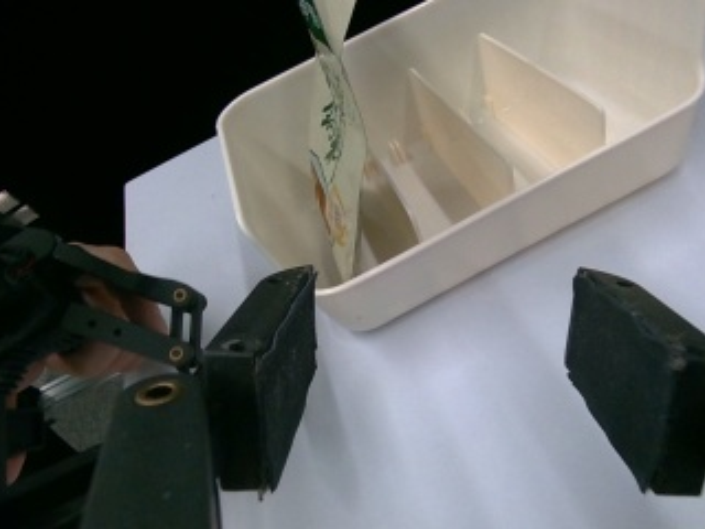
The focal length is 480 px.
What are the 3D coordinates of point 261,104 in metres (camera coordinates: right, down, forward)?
(-0.055, -0.098, 0.299)

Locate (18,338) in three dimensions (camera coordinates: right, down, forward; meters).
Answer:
(-0.122, 0.027, 0.186)

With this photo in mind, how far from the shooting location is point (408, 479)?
20.7 cm

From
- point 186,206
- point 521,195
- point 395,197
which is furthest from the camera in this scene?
point 186,206

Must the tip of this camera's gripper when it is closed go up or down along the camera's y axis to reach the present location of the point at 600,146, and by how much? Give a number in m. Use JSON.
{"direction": "up", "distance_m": 0.065}

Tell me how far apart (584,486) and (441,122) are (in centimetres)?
20.9

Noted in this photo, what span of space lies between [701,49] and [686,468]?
0.233 metres

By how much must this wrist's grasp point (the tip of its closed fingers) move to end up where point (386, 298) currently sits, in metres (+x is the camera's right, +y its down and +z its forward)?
(-0.002, 0.010, 0.126)

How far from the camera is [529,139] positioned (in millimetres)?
298

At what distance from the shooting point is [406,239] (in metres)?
0.287

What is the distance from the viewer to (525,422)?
0.201 metres

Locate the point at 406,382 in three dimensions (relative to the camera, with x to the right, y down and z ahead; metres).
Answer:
(0.027, 0.059, 0.237)

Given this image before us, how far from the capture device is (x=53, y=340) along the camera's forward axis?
0.193 metres

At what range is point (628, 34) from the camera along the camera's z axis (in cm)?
25.7

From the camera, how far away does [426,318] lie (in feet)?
0.838

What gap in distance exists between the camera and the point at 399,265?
0.722 feet

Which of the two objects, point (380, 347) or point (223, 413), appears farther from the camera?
point (380, 347)

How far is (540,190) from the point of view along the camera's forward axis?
0.217 meters

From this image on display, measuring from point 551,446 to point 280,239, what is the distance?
0.165 m

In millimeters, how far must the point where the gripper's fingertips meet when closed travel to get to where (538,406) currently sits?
124

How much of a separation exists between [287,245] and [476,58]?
0.589 feet

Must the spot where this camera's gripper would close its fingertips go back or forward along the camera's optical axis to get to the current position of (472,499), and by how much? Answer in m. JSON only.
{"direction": "forward", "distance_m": 0.080}

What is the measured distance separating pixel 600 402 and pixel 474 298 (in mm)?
165

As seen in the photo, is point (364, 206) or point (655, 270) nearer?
point (655, 270)

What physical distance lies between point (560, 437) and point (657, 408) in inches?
5.44

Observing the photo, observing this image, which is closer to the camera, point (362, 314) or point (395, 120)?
point (362, 314)

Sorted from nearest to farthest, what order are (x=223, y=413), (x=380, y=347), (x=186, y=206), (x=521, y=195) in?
(x=223, y=413) → (x=521, y=195) → (x=380, y=347) → (x=186, y=206)
